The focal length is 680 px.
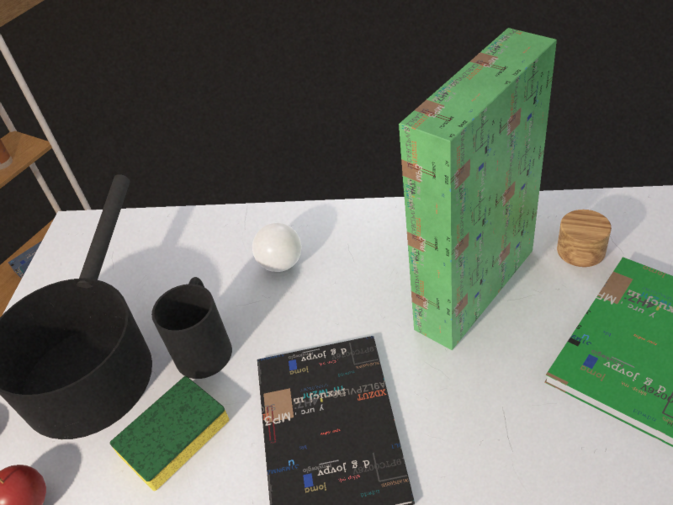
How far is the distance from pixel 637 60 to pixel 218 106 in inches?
57.86

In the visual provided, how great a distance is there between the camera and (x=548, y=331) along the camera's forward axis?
80.8cm

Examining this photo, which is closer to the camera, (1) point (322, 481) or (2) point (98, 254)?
(1) point (322, 481)

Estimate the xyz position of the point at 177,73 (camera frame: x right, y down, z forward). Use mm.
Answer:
(-622, -701, 2651)

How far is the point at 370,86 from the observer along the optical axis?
2.412 metres

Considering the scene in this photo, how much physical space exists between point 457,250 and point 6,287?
1.611 m

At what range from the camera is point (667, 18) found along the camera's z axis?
247.5 cm

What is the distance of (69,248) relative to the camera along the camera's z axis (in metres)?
1.023

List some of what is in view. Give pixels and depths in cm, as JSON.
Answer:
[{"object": "mug", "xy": [198, 341], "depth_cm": 77.8}, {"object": "sponge", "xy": [170, 432], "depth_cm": 74.4}, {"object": "ball", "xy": [277, 247], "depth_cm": 88.6}, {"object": "pot", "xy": [75, 344], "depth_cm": 88.3}]

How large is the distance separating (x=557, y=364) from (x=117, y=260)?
626mm

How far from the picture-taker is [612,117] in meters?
2.113

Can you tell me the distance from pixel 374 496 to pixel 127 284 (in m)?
0.474

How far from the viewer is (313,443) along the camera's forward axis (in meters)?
0.733

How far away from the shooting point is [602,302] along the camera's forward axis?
0.808 metres

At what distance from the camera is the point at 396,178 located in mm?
2038

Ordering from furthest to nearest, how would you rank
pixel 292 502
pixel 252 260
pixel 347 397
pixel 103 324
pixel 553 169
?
pixel 553 169 > pixel 252 260 > pixel 103 324 > pixel 347 397 > pixel 292 502

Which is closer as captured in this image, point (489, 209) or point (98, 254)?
point (489, 209)

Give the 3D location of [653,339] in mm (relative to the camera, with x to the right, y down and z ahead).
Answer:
(358, 98, 763)
